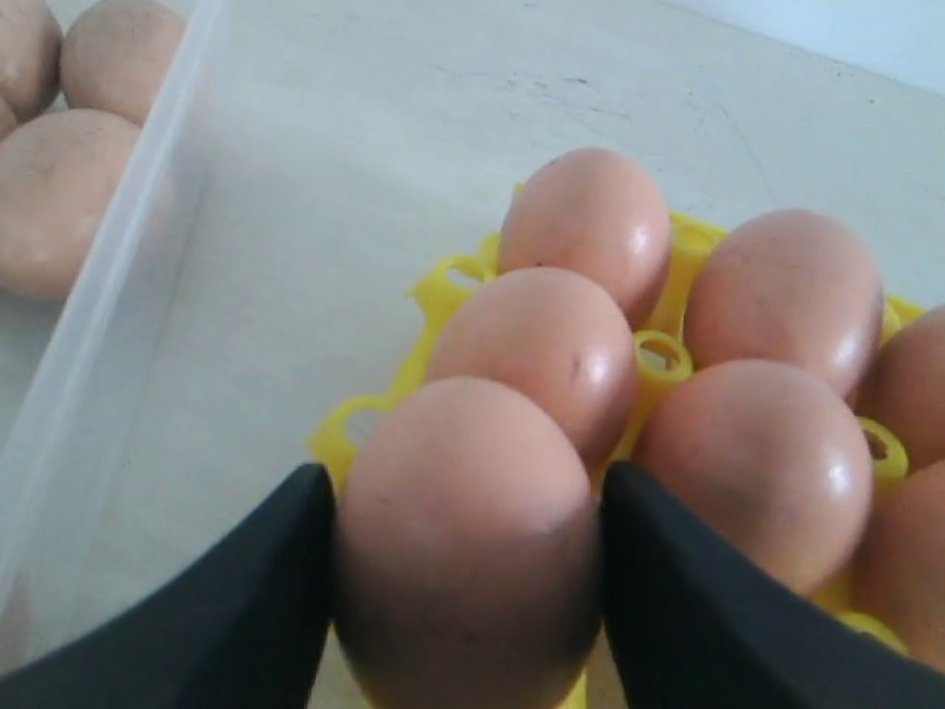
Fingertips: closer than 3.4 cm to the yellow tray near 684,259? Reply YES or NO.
NO.

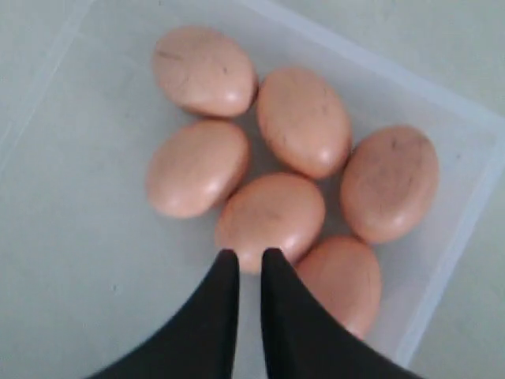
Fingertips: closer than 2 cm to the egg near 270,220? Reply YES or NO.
NO.

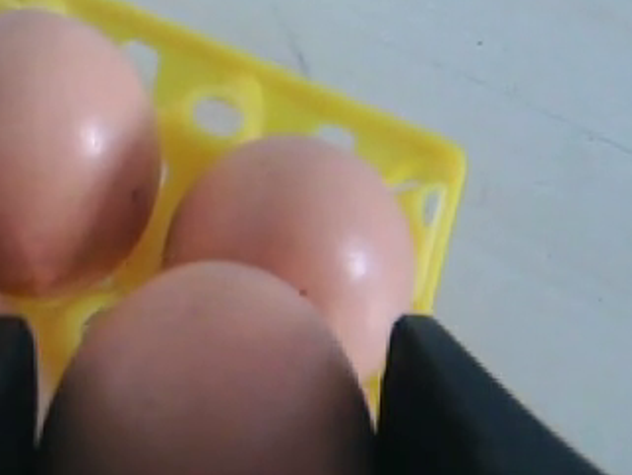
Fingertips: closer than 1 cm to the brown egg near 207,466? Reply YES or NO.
NO.

